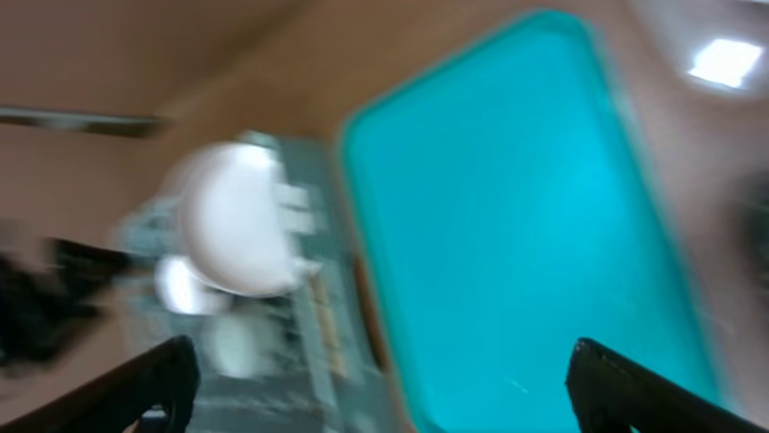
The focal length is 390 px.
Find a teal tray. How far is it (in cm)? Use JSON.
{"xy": [519, 248], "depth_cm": 39.9}
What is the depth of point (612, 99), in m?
0.342
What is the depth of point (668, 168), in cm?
32.0
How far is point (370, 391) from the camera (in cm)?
49.4
